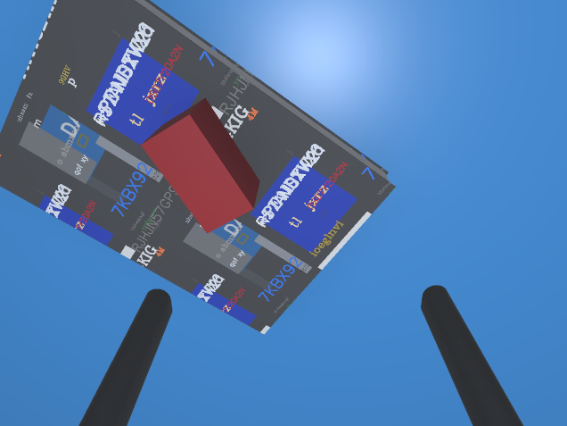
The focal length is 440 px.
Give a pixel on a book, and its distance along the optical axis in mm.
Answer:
[123, 199], 281 mm

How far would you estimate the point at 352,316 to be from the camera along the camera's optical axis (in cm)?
34.8

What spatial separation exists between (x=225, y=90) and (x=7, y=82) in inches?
5.73

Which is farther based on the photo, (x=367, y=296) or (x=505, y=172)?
(x=367, y=296)

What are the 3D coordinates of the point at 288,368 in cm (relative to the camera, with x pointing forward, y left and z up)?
(37.5, -0.4, -13.3)

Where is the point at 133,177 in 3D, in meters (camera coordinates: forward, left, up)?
(0.274, 0.094, 0.022)

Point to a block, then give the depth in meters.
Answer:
[204,166], 0.226 meters

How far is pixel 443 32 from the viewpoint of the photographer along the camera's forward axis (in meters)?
0.26

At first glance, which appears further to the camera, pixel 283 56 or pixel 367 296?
pixel 367 296

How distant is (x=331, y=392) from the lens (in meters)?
0.39

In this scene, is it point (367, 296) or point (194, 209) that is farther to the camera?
point (367, 296)

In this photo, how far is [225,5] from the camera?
0.829 feet

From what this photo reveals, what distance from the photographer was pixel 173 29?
23.5 centimetres

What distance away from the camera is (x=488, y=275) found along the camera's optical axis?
327 mm

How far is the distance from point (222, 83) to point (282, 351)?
227 millimetres

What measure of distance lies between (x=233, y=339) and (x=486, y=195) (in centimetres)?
22.5

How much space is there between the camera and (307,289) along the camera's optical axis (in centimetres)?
33.9

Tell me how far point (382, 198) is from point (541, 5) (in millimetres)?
139

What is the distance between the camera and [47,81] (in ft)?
0.82
